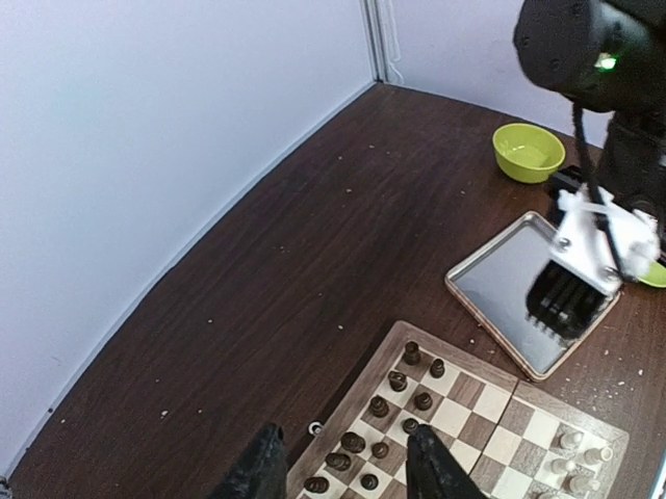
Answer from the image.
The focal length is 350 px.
Along the direction of approach, how far does the board located at (495,421) lie ahead of the tips (centimetres)?
Answer:
13.6 cm
Along the direction of approach, how far does the small pawn located at (581,483) lie ahead of the tips (centimetres)?
Answer:
6.2 cm
Along the direction of approach, how far does the metal tray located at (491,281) lie ahead of the tips (centimetres)?
Answer:
29.1 cm
What's the sideways correction so the jaws line up with the small pawn located at (581,483) (centimetres)?
Answer:
right by 22.1 cm
Relative to the gripper, how far over to the left or right is the board located at (495,421) (centimetres)?
Answer:
right by 14.2 cm
The metal tray: left or right of the hand?
Answer:
right
